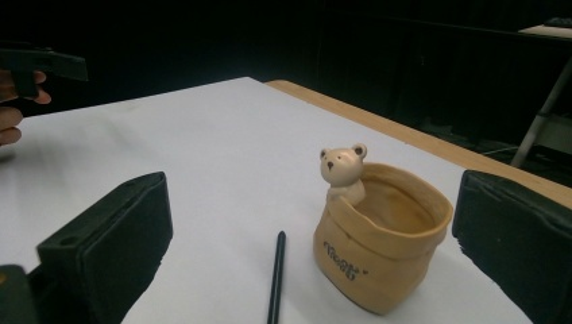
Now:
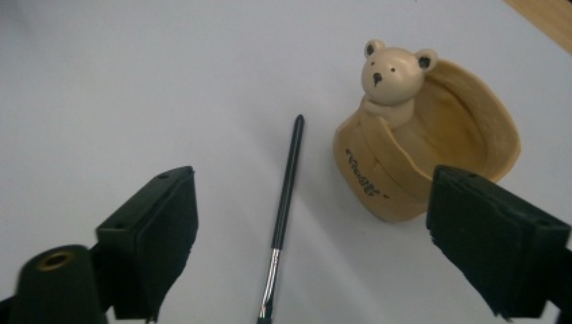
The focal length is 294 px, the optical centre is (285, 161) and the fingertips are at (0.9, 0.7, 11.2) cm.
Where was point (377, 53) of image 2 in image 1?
[327, 153]
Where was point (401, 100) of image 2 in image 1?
[351, 180]
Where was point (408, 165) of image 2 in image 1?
[373, 227]
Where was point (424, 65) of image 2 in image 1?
[359, 152]
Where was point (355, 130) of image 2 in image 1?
[326, 221]
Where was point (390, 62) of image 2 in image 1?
[336, 154]
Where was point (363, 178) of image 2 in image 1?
[342, 262]
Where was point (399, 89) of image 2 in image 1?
[347, 169]
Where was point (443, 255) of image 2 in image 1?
out of view
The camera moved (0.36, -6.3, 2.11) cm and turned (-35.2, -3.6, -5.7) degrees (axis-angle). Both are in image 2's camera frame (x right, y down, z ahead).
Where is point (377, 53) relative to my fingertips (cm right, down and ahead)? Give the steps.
Match in image 1: (327, 153)
Lens distortion: small
Corrected for the turn = (327, 153) rotated by (35.2, 3.6, 5.7) degrees = (371, -53)
Shift in y = -53 − 53 = -106 px
Pixels from centre = -53 − 161 = -214 px
Depth = (focal length × move down − pixels from centre × move ahead) / shift = (294 × (-6.3) − (-214) × 2.11) / (-106) = (-1852.2 − (-451.54)) / (-106) = -1400.66 / (-106) = 13.2 cm
Right of the camera = (x − centre x) × depth / focal length = (377 − 285) × 13.2 / 294 = 4.1 cm
Down from the camera = (y − centre y) × depth / focal length = (53 − 161) × 13.2 / 294 = -4.8 cm
From the fingertips = (right, down, depth) − fingertips = (4.1, -4.8, 13.2) − (0.9, 0.7, 11.2) = (3.2, -5.5, 2.0) cm
If I closed now, would that point be between the fingertips? no
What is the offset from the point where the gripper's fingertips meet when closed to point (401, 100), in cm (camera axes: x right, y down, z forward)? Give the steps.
Match in image 1: (351, 180)
Lens distortion: small
Corrected for the turn = (351, 180) rotated by (35.2, 3.6, 5.7) degrees = (392, -11)
Shift in y = -11 − 100 = -111 px
Pixels from centre = -11 − 161 = -172 px
Depth = (focal length × move down − pixels from centre × move ahead) / shift = (294 × (-6.3) − (-172) × 2.11) / (-111) = (-1852.2 − (-362.92)) / (-111) = -1489.28 / (-111) = 13.4 cm
Right of the camera = (x − centre x) × depth / focal length = (401 − 285) × 13.4 / 294 = 5.3 cm
Down from the camera = (y − centre y) × depth / focal length = (100 − 161) × 13.4 / 294 = -2.8 cm
From the fingertips = (right, down, depth) − fingertips = (5.3, -2.8, 13.4) − (0.9, 0.7, 11.2) = (4.4, -3.5, 2.2) cm
If I closed now, would that point be between the fingertips? no
